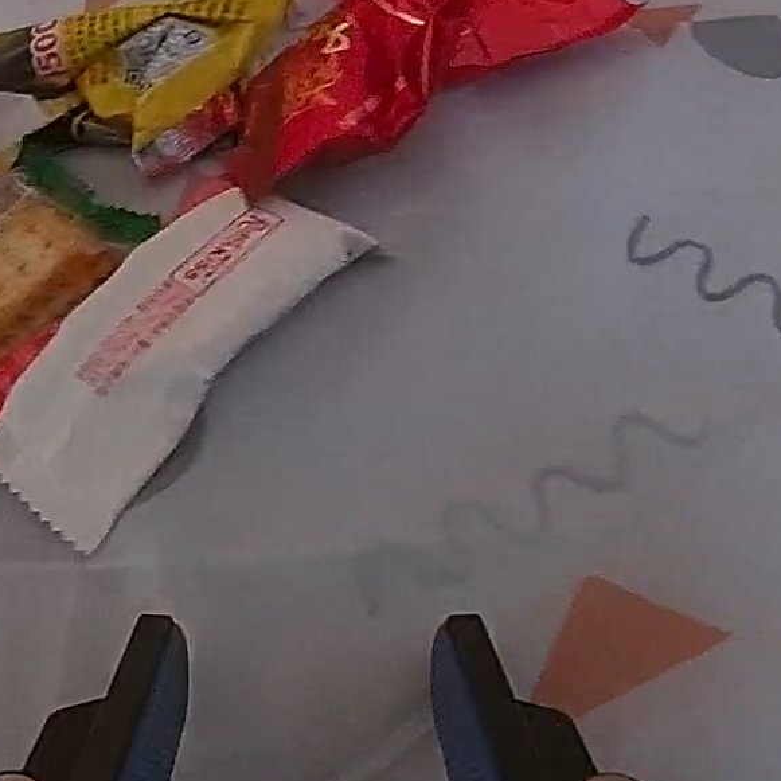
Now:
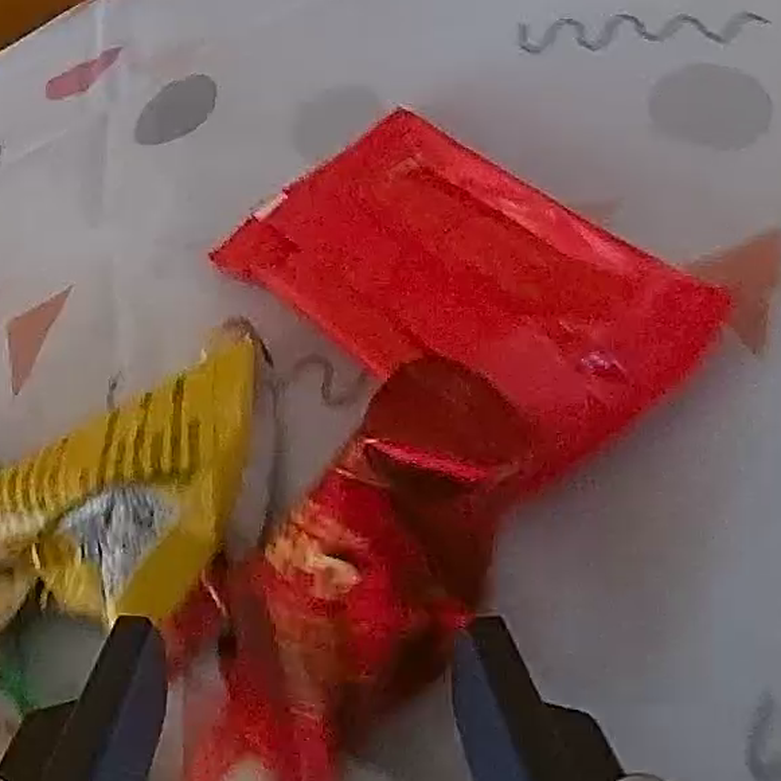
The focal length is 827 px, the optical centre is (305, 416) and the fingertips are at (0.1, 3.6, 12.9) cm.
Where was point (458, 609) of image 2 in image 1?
[420, 101]
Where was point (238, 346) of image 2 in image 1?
out of view
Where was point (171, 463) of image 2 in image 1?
[220, 15]
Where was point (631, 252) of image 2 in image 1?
out of view
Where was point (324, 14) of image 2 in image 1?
out of view
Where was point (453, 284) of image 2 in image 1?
out of view
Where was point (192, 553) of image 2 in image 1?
[219, 75]
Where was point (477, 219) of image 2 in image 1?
out of view
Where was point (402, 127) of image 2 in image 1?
out of view
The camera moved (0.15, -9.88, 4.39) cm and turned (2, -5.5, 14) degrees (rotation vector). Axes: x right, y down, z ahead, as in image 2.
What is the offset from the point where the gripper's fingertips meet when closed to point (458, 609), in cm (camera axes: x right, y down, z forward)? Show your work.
Same point in image 1: (420, 101)
Lens distortion: noticeable, but triangulation still works here
With the camera's turn undone = (420, 101) rotated by (-2, 5.5, -14) degrees = (423, 101)
Disparity in y = 101 - 609 = -508 px
Pixels from centre = 101 - 416 = -315 px
Depth = (focal length × move down - pixels from centre × move ahead) / disparity = (827 × (-9.88) - (-315) × 4.39) / (-508) = (-8170.76 - (-1382.85)) / (-508) = -6787.91 / (-508) = 13.4 cm
Right of the camera = (x - centre x) × depth / focal length = (458 - 305) × 13.4 / 827 = 2.5 cm
Down from the camera = (y - centre y) × depth / focal length = (609 - 416) × 13.4 / 827 = 3.1 cm
From the fingertips = (right, down, depth) - fingertips = (2.5, 3.1, 13.4) - (0.1, 3.6, 12.9) = (2.4, -0.5, 0.5) cm
Is that point where the fingertips would close? maybe
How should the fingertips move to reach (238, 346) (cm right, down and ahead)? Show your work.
Same point in image 1: out of view, so can't triangulate
Estimated depth ≈ 17.1 cm
Right of the camera = (x - centre x) × depth / focal length = (238 - 305) × 17.1 / 827 = -1.4 cm
Down from the camera = (y - centre y) × depth / focal length = (346 - 416) × 17.1 / 827 = -1.4 cm
From the fingertips = (right, down, depth) - fingertips = (-1.4, -1.4, 17.1) - (0.1, 3.6, 12.9) = (-1.5, -5.0, 4.2) cm
Is that point where the fingertips would close? no
